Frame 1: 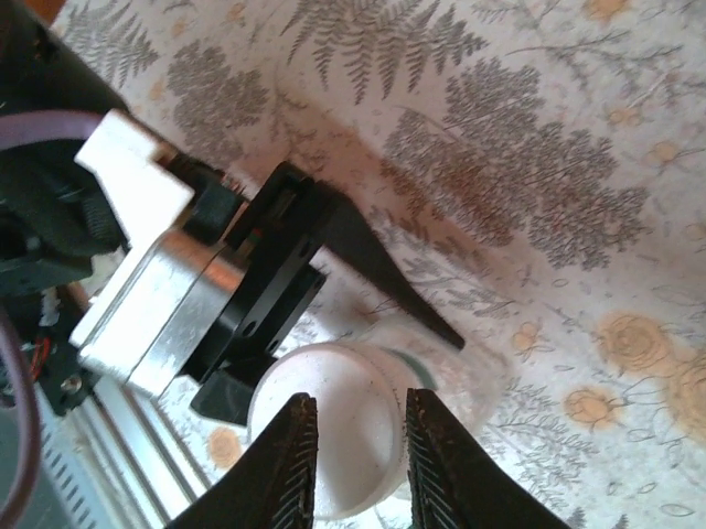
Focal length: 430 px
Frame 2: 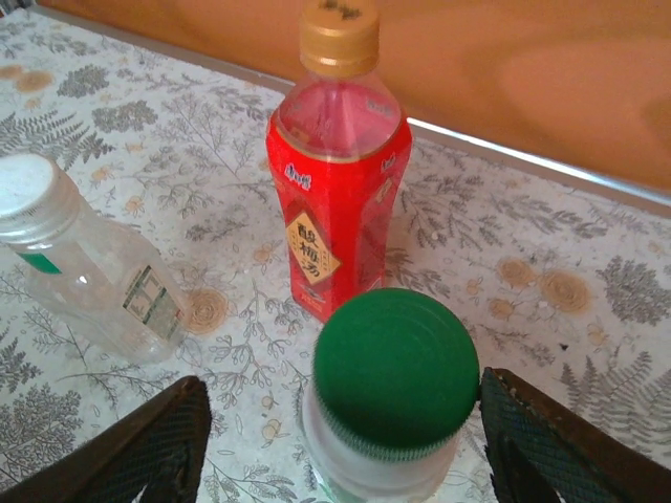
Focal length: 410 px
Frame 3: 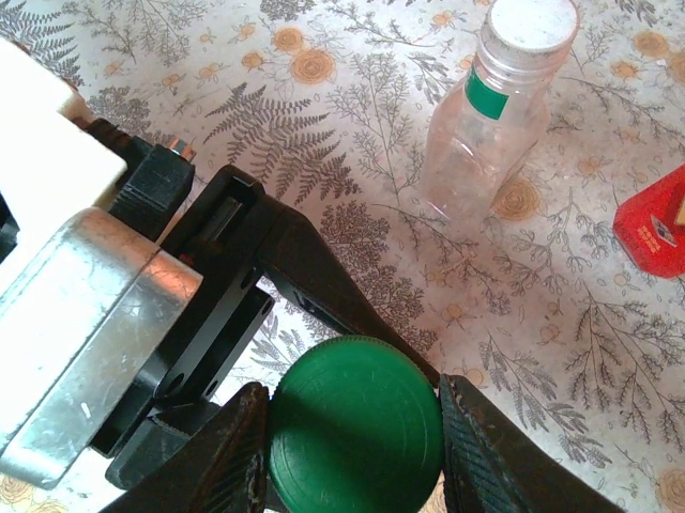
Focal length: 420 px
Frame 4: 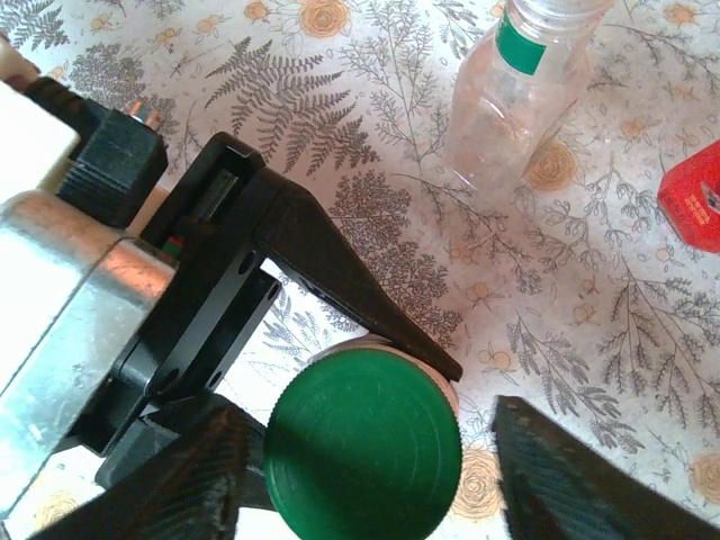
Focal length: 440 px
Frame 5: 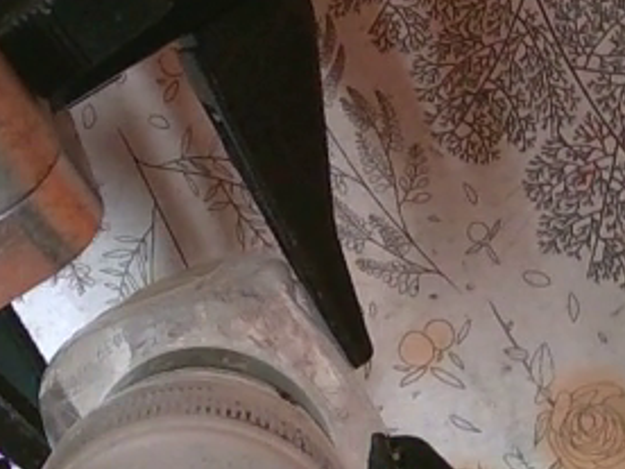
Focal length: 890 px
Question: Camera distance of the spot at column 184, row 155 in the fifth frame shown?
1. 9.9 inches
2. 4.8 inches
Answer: 1

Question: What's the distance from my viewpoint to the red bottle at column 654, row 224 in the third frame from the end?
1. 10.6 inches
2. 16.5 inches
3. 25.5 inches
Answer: 1

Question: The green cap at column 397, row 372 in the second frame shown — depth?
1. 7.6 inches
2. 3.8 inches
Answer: 2

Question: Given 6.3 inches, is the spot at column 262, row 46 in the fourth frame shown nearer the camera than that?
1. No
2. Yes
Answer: 1

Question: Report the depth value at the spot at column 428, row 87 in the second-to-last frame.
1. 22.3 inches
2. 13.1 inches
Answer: 2

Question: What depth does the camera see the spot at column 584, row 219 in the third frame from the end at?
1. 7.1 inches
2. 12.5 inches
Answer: 2

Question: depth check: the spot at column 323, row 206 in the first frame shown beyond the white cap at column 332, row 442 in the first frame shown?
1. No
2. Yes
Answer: 2

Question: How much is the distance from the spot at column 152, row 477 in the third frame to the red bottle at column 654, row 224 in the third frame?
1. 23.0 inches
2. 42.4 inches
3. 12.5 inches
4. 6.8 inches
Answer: 3

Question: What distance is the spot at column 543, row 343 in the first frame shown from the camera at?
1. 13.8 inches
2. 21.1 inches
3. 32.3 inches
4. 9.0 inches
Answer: 4

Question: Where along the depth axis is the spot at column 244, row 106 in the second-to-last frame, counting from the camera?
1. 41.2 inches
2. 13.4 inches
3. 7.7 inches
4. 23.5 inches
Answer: 2

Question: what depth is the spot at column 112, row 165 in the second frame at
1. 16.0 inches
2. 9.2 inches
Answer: 1

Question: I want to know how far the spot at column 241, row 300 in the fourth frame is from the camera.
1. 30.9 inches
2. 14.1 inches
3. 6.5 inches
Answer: 3

